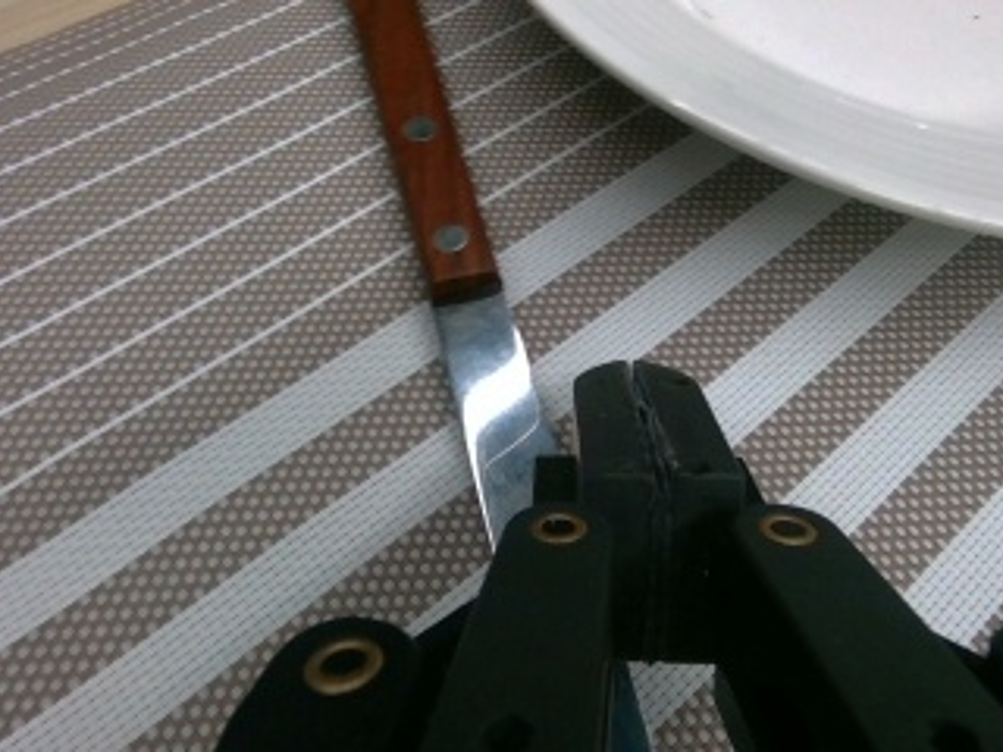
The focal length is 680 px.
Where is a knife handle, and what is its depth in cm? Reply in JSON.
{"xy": [446, 227], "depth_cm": 12.5}
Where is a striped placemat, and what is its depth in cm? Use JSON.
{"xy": [189, 477], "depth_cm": 10.9}
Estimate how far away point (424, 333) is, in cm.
12.3
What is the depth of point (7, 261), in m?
0.125
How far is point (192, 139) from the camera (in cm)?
14.0
